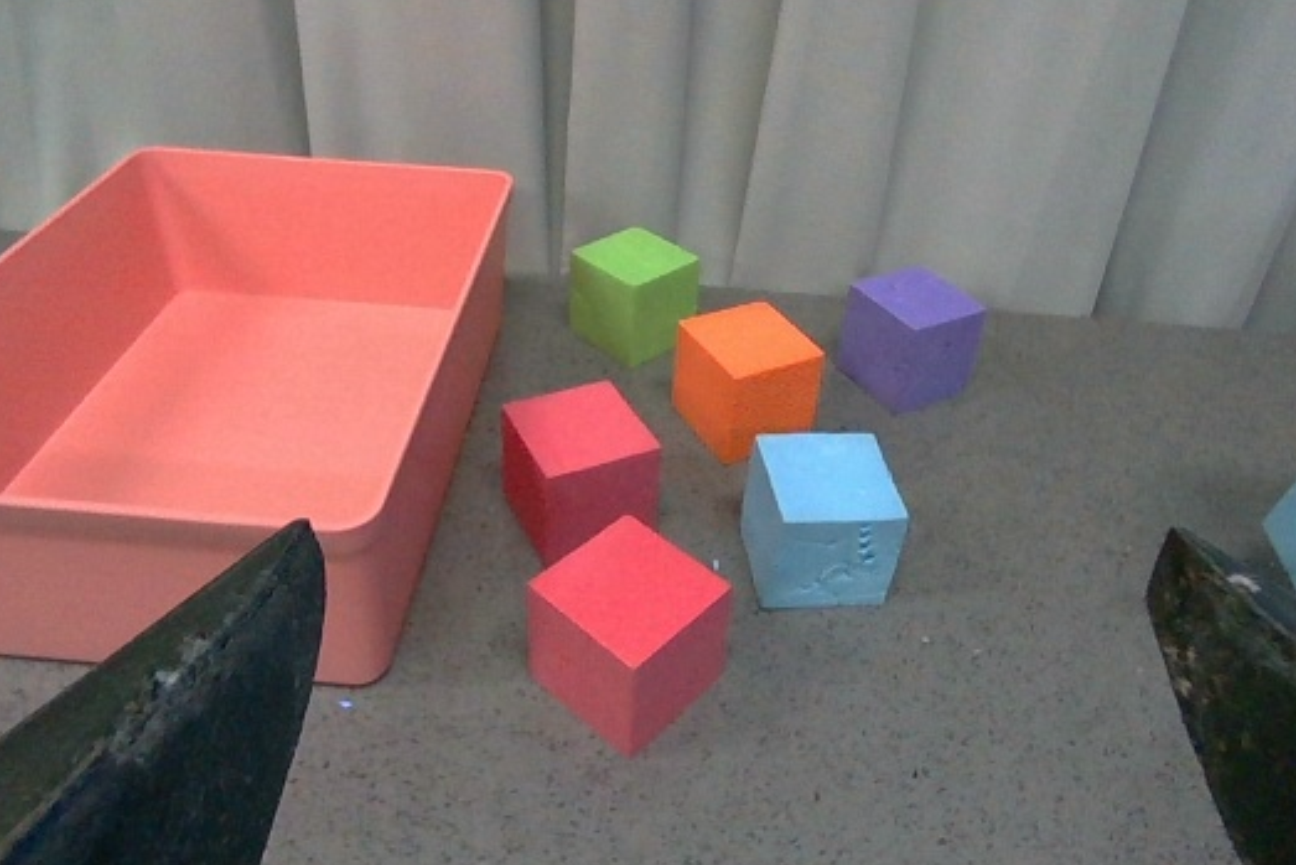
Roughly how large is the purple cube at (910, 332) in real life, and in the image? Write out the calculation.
True size: about 9.4 cm
Endpoints: (896, 412), (923, 269)
Size in pixels = sqrt((923 - 896)^2 + (412 - 269)^2) = 146 px
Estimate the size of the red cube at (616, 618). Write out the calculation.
True size: about 8.3 cm
Endpoints: (554, 565), (703, 693)
Size in pixels = sqrt((703 - 554)^2 + (693 - 565)^2) = 196 px
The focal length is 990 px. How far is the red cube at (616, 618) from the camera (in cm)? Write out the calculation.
Depth = focal length * true size / size in pixels = 990 * 8.3 / 196 = 41.9 cm
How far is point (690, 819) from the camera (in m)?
0.371
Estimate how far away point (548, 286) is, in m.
0.718
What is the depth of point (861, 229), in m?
0.693
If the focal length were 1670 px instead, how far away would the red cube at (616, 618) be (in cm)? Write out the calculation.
Depth = focal length * true size / size in pixels = 1670 * 8.3 / 196 = 70.7 cm
